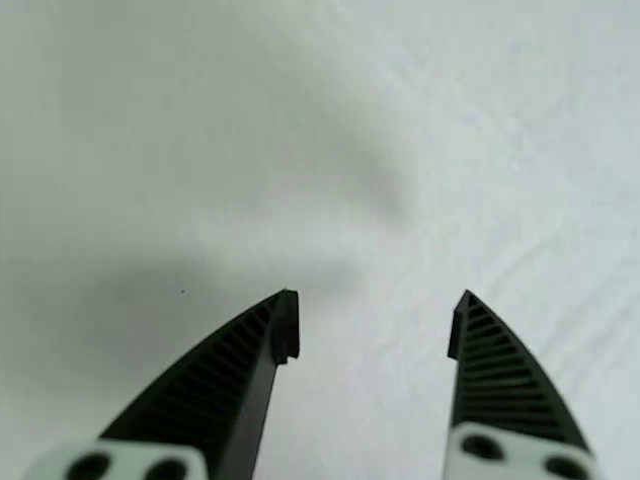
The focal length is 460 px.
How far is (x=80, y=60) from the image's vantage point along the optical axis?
0.508 ft

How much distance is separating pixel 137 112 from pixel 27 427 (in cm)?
12.7

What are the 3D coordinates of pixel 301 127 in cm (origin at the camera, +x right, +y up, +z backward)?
(-0.6, 3.8, -15.4)

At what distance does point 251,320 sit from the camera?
120 millimetres

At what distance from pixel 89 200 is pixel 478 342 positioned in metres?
0.14

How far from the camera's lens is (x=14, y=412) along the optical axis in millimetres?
174

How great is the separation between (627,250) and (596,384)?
48 mm

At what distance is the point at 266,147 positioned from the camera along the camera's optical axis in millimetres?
155

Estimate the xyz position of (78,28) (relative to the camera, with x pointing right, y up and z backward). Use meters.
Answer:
(-0.080, 0.070, -0.153)

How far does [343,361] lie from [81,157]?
11.6cm

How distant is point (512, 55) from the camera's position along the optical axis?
14.6 centimetres

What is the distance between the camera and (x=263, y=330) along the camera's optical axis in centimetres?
11.6

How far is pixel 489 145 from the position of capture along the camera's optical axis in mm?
151

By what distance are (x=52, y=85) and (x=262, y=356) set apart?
122 mm

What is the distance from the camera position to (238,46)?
5.95 inches

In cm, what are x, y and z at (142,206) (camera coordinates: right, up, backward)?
(-6.2, 1.2, -16.0)

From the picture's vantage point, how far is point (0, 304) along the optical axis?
0.552 ft

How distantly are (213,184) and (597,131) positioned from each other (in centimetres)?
12.8
